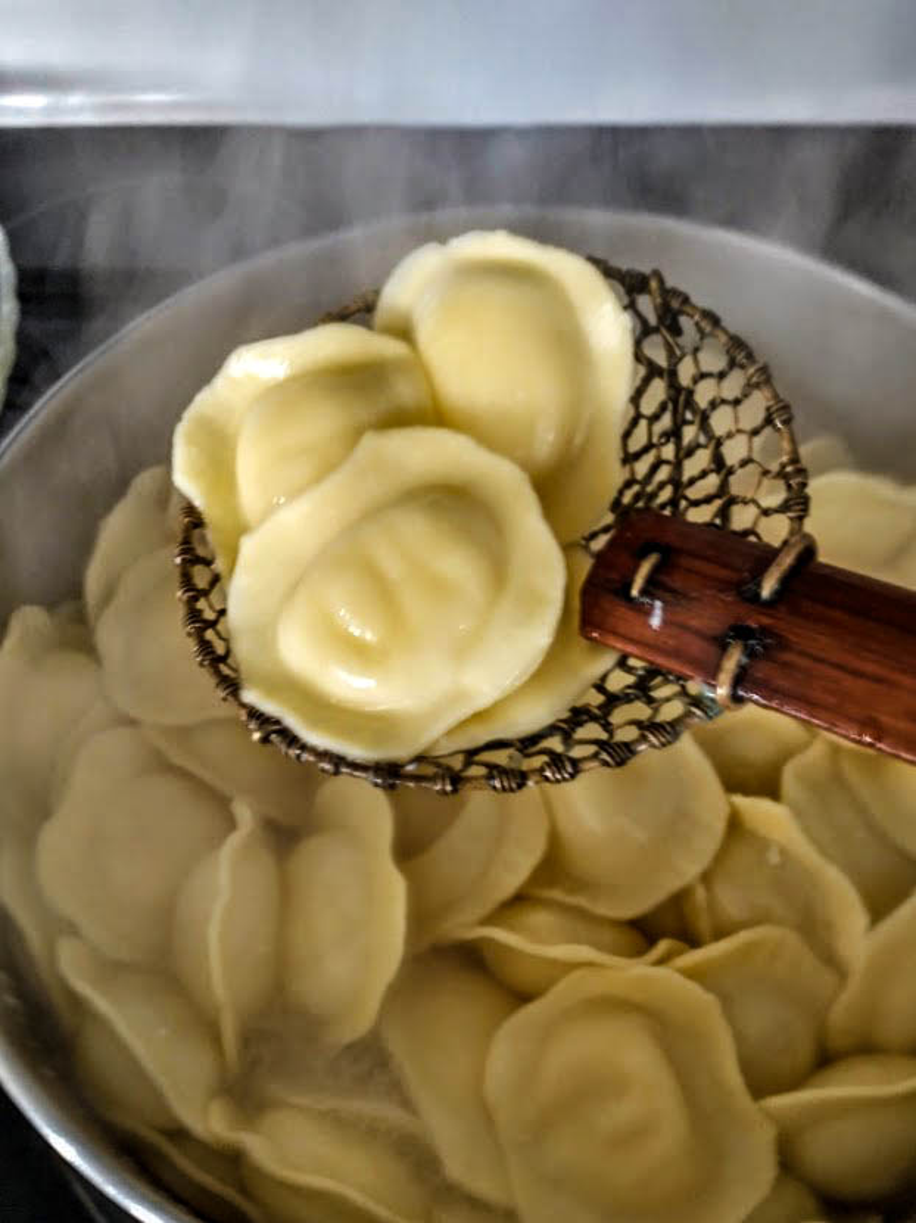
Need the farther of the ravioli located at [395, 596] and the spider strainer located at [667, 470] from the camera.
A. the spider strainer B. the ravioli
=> A.
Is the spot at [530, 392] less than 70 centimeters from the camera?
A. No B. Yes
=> B.
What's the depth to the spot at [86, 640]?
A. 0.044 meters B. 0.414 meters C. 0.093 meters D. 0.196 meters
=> B.
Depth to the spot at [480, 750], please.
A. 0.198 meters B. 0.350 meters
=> B.
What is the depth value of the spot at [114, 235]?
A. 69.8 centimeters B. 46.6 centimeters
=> B.
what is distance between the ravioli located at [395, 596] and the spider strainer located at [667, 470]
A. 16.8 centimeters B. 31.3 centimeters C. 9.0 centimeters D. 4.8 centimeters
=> C.
